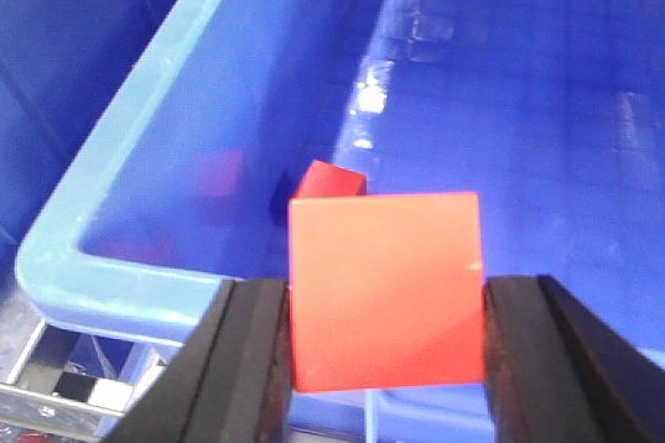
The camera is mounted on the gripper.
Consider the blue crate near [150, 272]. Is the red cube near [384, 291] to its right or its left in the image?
right
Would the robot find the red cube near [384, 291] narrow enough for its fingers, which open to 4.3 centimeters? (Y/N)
Y
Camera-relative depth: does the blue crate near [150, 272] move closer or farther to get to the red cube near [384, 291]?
closer
